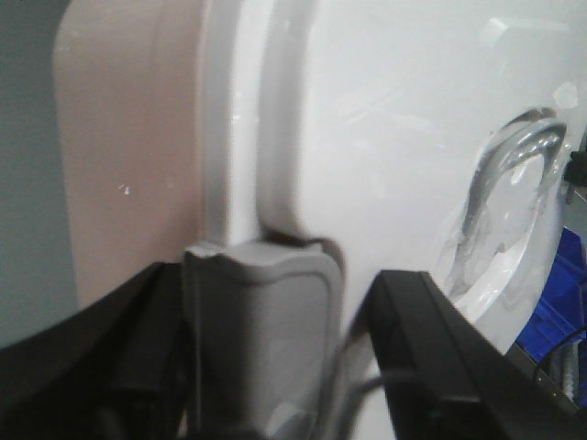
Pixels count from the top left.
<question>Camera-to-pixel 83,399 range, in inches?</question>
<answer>2.6</answer>
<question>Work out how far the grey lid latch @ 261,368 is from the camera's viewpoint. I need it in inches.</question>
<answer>3.6</answer>
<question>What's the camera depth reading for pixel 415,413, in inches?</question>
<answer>3.0</answer>
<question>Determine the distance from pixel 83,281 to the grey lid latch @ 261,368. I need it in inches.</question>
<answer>3.3</answer>
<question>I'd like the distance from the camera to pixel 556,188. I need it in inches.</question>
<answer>9.2</answer>
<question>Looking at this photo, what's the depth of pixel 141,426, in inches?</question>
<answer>2.9</answer>
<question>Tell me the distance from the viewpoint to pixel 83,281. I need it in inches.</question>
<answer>5.9</answer>
